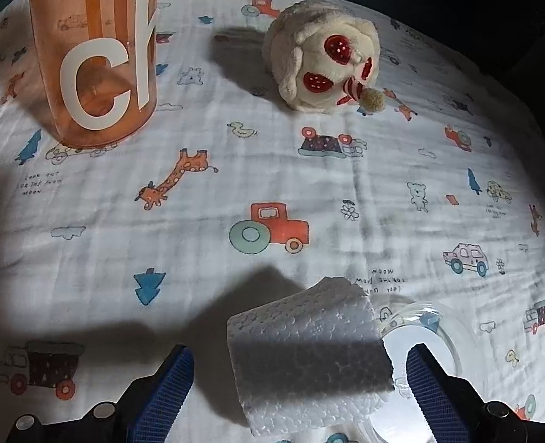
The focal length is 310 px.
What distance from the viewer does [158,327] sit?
0.432 feet

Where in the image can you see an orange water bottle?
[97, 36]

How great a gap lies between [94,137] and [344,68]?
16.2cm

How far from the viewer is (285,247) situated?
0.550 feet

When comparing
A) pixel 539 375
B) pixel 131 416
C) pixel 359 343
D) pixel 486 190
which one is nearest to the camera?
pixel 131 416

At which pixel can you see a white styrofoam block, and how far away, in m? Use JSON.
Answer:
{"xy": [311, 356], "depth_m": 0.108}

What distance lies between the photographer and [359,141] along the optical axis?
229 mm

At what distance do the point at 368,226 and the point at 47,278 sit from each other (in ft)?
0.628

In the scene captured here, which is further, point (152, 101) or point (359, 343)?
point (152, 101)

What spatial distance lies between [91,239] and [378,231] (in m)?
0.171

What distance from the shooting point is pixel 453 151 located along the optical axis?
0.882 ft

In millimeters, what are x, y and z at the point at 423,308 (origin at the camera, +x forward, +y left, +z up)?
(170, -95, -52)

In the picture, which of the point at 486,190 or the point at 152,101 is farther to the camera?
the point at 486,190

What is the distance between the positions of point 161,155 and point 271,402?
0.151 metres

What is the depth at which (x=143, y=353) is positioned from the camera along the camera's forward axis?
0.406 ft

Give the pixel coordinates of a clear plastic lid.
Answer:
[398,423]

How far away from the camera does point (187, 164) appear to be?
0.594 feet

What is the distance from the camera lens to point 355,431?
0.124 m

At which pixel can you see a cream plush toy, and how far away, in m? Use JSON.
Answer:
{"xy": [324, 61], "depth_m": 0.180}

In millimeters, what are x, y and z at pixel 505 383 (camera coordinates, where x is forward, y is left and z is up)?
(155, -173, -115)

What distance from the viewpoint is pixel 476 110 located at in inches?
13.90
